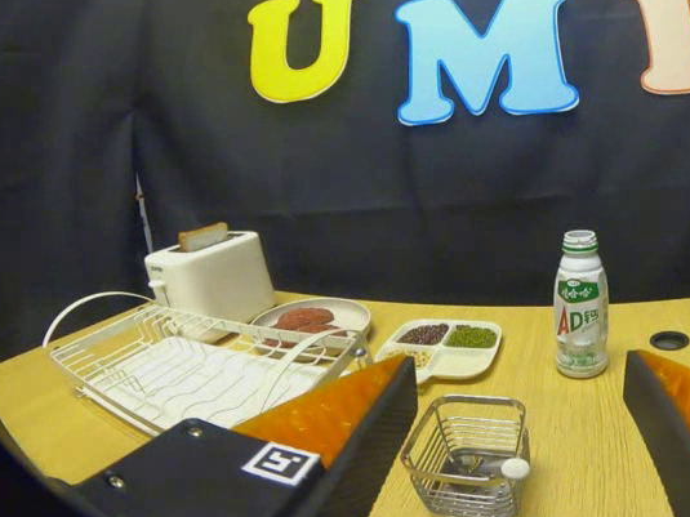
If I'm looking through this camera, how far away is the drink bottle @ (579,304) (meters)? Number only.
0.39
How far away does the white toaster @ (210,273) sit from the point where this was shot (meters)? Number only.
0.67
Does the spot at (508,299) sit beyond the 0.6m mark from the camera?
Yes.
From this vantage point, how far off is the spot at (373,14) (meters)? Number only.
0.75
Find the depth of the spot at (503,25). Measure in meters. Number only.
0.63
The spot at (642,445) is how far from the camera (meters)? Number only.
0.28
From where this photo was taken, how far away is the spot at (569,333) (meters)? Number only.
0.41
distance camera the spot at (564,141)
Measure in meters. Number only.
0.64
